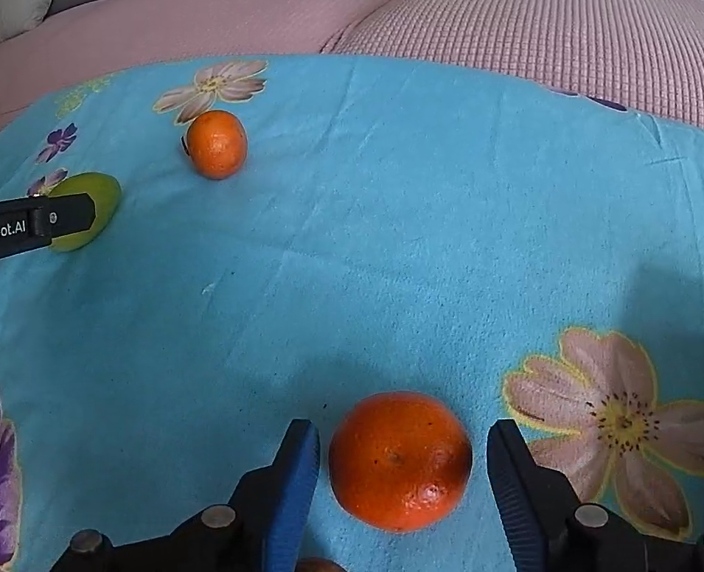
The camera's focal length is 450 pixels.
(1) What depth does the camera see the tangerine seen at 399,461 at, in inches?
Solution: 4.1 inches
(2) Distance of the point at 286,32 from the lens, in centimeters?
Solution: 40.4 centimeters
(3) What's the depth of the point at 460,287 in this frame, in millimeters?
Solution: 165 millimeters
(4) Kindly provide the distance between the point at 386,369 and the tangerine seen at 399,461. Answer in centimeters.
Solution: 4.8 centimeters
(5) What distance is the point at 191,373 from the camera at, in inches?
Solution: 6.3 inches
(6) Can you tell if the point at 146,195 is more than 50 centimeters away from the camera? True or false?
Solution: False
